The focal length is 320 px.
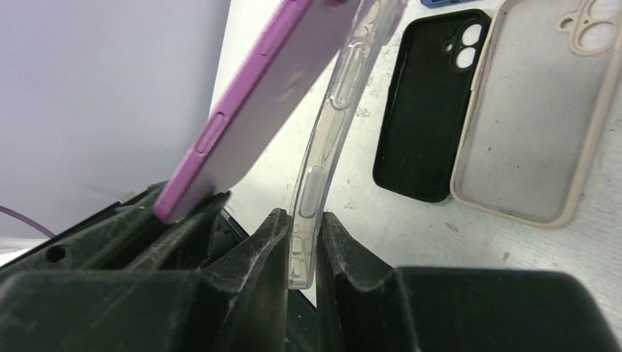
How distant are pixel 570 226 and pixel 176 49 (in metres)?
0.71

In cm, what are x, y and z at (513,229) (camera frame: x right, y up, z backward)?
(13.8, -3.7, -21.2)

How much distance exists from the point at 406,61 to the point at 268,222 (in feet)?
0.76

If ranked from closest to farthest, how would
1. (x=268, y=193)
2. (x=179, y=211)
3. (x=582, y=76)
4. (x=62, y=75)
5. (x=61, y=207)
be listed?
1. (x=179, y=211)
2. (x=582, y=76)
3. (x=268, y=193)
4. (x=62, y=75)
5. (x=61, y=207)

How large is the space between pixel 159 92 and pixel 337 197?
1.689 ft

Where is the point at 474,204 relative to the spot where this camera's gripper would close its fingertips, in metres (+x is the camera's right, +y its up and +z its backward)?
(0.122, -0.003, -0.078)

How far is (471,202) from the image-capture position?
0.23 m

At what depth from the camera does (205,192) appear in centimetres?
15.0

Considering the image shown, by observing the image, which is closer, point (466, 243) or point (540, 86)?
point (540, 86)

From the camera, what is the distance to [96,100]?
61.6cm

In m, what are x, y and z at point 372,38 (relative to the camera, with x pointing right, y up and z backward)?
(0.024, 0.052, -0.120)

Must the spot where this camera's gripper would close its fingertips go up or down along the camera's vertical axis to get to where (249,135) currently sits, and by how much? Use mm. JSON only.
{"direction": "up", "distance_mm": 37}

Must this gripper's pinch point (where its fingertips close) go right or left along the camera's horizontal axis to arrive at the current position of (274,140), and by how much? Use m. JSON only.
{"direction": "left", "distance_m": 0.047}

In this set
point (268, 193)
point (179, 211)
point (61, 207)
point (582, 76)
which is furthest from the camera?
point (61, 207)

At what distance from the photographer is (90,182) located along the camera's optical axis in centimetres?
65.5

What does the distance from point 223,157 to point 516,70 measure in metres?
0.21

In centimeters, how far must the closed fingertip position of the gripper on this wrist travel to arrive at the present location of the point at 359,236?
18.6

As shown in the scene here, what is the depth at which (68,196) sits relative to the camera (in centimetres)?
64.0

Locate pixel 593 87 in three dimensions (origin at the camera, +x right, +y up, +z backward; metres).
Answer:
(0.166, 0.051, -0.183)

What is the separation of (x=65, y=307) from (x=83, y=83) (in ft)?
2.36

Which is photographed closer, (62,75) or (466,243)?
(466,243)

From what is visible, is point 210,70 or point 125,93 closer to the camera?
point 125,93

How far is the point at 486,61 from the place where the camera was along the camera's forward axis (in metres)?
0.23

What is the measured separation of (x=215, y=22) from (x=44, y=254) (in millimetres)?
663

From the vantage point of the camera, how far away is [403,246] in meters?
0.28

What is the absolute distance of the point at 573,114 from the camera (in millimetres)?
189

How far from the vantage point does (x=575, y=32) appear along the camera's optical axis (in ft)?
0.63
